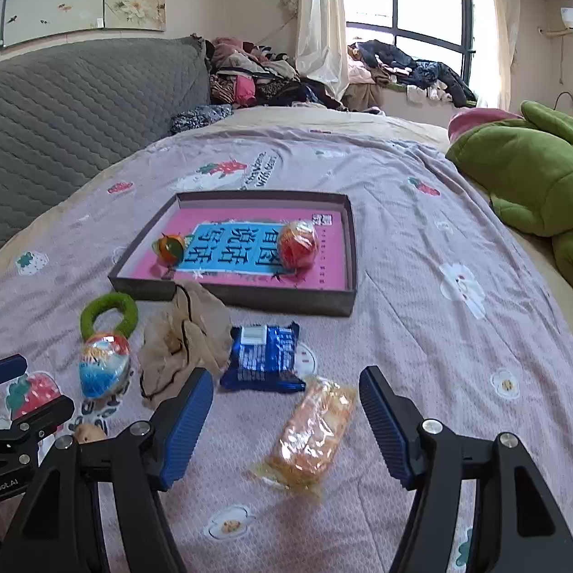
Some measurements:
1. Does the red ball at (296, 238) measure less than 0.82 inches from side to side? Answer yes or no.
no
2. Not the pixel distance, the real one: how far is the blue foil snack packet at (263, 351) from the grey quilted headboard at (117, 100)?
45.5 inches
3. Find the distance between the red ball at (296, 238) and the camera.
12.0 inches
